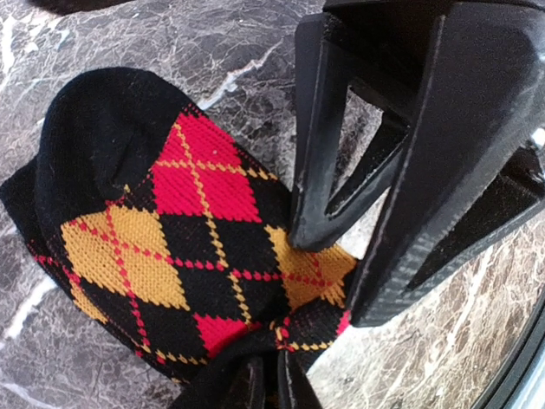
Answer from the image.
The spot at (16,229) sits 3.3 in from the camera.
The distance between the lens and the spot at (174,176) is 3.8 in.
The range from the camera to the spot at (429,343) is 5.0 in.
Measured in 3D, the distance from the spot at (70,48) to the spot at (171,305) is 4.7 in.
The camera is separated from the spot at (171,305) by 3.5 in.
